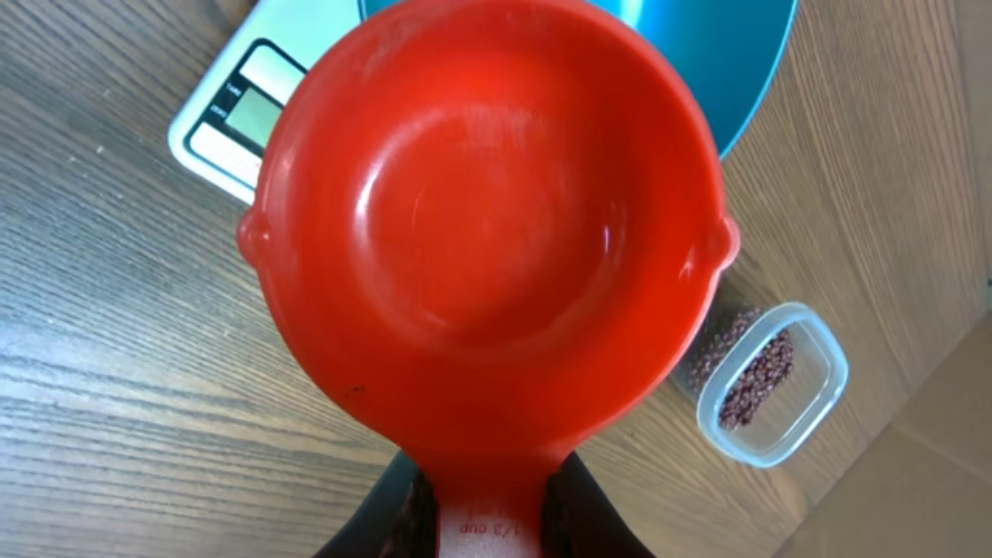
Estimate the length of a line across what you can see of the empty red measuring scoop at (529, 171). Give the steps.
True span ≈ 7.3 cm
Edges: (341, 407), (638, 36)
Apparent span = √((638 − 341)² + (407 − 36)²) = 475 px
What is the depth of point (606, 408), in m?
0.08
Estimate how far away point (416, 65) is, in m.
0.08
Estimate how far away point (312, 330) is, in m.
0.08
